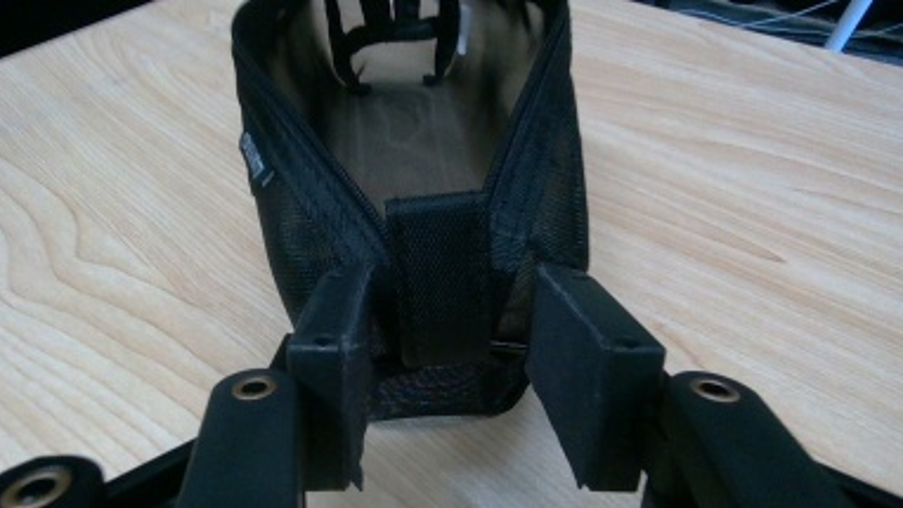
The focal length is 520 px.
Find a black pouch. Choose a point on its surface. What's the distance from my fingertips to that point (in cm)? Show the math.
Where the fingertips would meet: pixel (441, 313), depth ≈ 11.2 cm
Black pouch: pixel (410, 138), depth ≈ 24.0 cm
Forward = object depth - fingertip depth = 24.0 - 11.2 = 12.8 cm
Right of the fingertips ≈ -0.5 cm
Down from the fingertips ≈ -7.4 cm
Distance = √(forward² + right² + down²) = √(12.8² + (-0.5)² + (-7.4)²) = 14.8 cm
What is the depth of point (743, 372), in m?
0.160
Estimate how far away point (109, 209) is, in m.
0.221
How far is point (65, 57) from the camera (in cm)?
31.6
